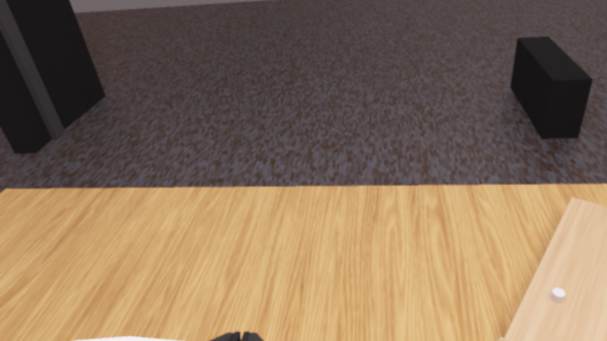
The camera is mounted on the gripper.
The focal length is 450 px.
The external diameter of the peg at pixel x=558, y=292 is 0.008 meters.
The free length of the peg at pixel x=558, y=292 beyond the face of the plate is 0.007 meters.
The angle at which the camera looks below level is 33°.
